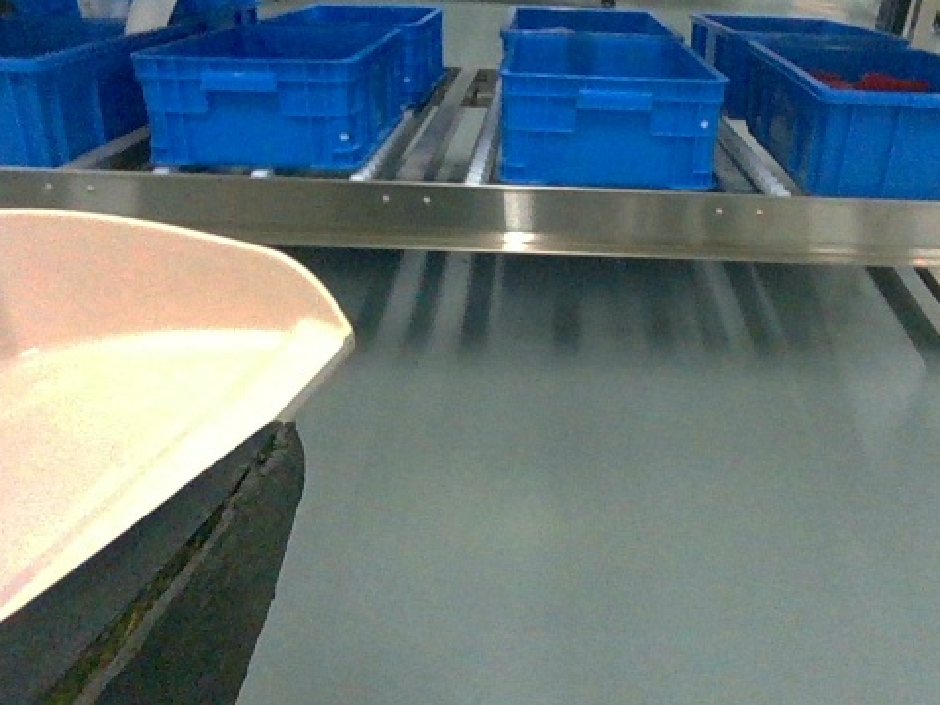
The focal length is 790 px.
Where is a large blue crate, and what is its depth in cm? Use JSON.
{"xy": [599, 108], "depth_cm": 109.3}
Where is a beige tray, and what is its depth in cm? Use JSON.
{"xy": [97, 354], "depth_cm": 28.8}
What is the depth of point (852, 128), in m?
1.10
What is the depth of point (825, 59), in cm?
148.8
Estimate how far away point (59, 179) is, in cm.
109.2
